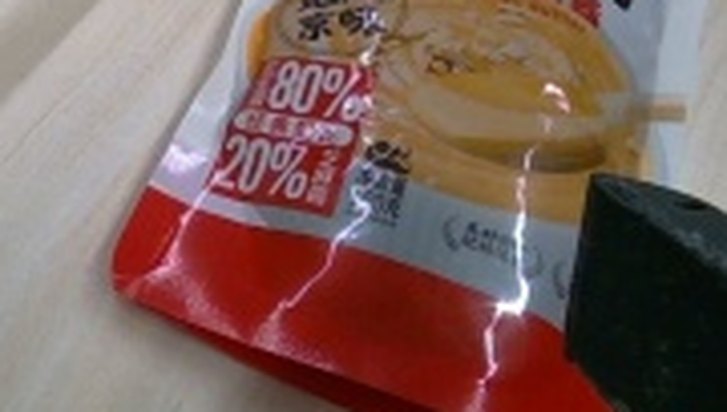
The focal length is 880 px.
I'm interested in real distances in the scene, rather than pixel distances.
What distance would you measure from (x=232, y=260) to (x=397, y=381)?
0.105 ft

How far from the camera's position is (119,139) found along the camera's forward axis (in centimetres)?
15.8

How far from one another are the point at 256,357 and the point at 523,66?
71 millimetres

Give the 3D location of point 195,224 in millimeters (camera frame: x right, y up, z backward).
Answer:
(-28, -3, -145)

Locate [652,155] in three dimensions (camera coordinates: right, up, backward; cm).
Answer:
(5.3, 1.0, -17.7)

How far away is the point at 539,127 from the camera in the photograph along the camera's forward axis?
0.161 metres

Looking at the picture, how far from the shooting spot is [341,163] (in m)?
0.149

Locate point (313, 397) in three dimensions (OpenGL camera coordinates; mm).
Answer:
(-9, -32, -148)

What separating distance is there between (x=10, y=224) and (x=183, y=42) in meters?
0.051

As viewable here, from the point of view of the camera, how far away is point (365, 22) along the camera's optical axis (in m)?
0.164

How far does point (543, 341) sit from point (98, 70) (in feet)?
0.305

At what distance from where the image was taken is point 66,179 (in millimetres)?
152

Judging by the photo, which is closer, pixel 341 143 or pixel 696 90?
pixel 341 143

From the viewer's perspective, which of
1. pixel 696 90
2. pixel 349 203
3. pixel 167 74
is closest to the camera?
pixel 349 203

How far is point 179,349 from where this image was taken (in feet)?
0.475

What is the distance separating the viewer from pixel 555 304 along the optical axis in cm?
14.8

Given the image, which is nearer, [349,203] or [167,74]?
[349,203]

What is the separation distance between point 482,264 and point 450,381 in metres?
0.020

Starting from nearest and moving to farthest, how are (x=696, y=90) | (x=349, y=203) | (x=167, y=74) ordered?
1. (x=349, y=203)
2. (x=167, y=74)
3. (x=696, y=90)

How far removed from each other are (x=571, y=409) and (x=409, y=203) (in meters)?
0.040

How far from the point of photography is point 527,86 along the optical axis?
16.4 cm

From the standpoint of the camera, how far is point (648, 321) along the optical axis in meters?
0.084

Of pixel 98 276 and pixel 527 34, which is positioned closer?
pixel 98 276
